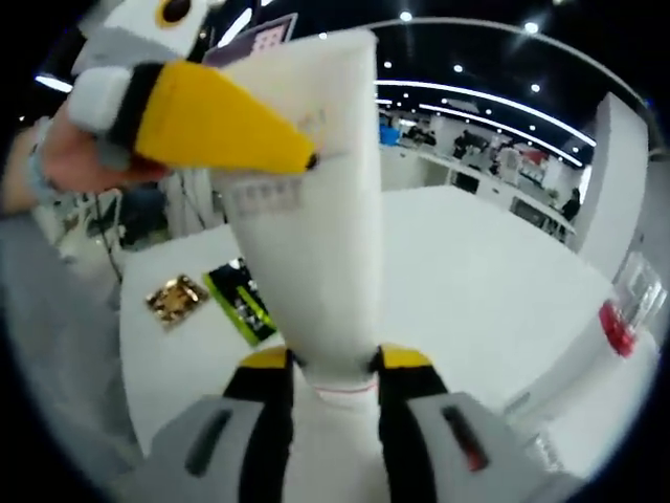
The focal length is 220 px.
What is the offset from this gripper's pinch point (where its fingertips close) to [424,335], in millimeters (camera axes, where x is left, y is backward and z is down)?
(-74, -60, 27)

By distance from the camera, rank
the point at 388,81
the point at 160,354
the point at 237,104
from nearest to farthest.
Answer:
the point at 237,104, the point at 160,354, the point at 388,81

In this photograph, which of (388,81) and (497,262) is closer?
(497,262)

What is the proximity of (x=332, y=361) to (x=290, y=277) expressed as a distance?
2.06 inches

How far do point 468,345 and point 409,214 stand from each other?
1.119 ft

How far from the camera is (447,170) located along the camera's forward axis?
2843 millimetres

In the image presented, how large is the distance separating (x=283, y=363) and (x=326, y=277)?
0.05 m

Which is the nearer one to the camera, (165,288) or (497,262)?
(165,288)

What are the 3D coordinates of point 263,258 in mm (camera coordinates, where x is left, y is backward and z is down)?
(21, -61, 2)

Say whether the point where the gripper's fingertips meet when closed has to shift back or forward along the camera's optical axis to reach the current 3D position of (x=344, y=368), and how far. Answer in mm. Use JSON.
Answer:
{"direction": "back", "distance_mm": 32}

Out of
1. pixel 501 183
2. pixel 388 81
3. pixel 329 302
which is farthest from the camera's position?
pixel 388 81

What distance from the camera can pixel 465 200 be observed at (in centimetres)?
70.2

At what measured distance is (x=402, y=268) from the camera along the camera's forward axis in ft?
0.92

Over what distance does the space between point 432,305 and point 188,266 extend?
29.8cm

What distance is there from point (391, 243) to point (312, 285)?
0.29 metres

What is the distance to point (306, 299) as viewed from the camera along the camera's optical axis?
0.07 metres

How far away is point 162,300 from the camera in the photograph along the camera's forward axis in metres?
0.17

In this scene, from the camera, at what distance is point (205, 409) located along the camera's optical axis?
0.05m

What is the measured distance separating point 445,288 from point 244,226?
0.26 metres

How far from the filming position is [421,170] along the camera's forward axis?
2.49m

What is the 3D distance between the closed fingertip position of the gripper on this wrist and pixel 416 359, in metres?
0.05

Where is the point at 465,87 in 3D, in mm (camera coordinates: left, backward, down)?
(-2818, -3128, -3535)

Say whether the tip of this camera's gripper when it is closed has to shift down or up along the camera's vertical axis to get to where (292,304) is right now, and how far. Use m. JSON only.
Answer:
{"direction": "up", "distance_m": 0.037}

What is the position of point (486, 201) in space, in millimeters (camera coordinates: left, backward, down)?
(-664, -783, -214)

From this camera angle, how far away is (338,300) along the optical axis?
68 millimetres

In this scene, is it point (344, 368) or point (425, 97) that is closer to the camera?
point (344, 368)

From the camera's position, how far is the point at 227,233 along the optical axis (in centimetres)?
31.2
